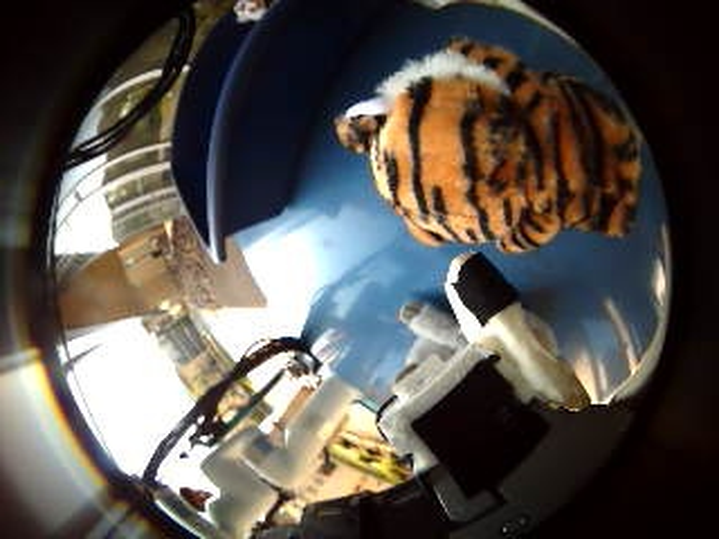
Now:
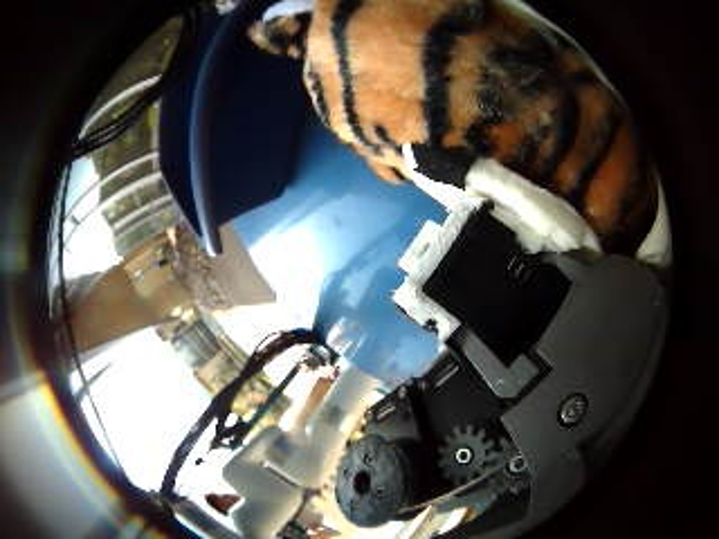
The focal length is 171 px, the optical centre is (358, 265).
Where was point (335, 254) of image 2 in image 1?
[329, 269]
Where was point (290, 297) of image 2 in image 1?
[280, 305]
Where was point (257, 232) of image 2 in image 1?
[256, 239]
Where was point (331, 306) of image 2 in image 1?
[320, 317]
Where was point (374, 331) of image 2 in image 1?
[358, 344]
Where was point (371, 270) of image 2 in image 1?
[362, 285]
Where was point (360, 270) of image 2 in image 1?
[352, 285]
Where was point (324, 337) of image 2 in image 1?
[310, 347]
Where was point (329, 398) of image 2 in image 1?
[309, 405]
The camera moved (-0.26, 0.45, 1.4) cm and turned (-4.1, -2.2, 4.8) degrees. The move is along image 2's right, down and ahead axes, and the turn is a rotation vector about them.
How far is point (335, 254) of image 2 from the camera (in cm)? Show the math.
Match in image 1: (329, 269)
Lens distortion: small
With the camera's turn undone = (329, 269) rotated by (4.1, 2.2, -4.8) degrees = (336, 259)
Disparity in y = 259 - 254 = 5 px, too small to triangulate
Depth by eye ≈ 18.3 cm
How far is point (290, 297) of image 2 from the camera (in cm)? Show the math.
Match in image 1: (280, 305)
Lens distortion: small
With the camera's turn undone = (280, 305) rotated by (4.1, 2.2, -4.8) degrees = (292, 298)
Disparity in x = 292 - 290 = 2 px, too small to triangulate
Depth by eye ≈ 28.7 cm
